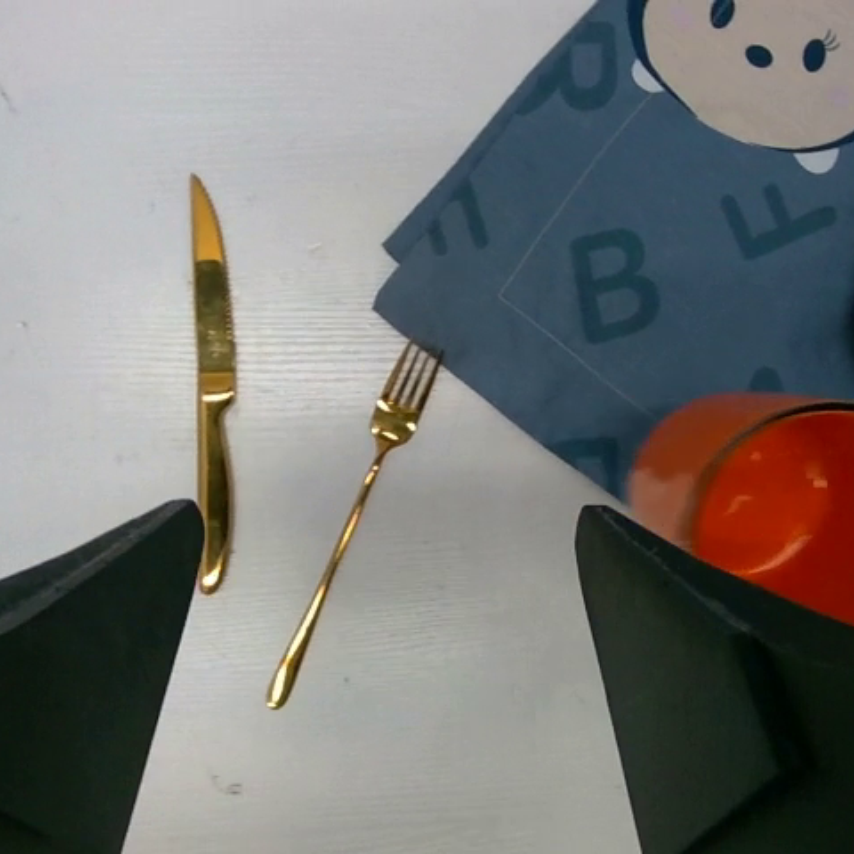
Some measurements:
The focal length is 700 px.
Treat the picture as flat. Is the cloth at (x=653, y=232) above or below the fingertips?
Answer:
Above.
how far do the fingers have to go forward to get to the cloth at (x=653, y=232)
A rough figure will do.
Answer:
Approx. 0.24 m.
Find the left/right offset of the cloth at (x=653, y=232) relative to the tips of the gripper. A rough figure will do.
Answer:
0.13 m right.
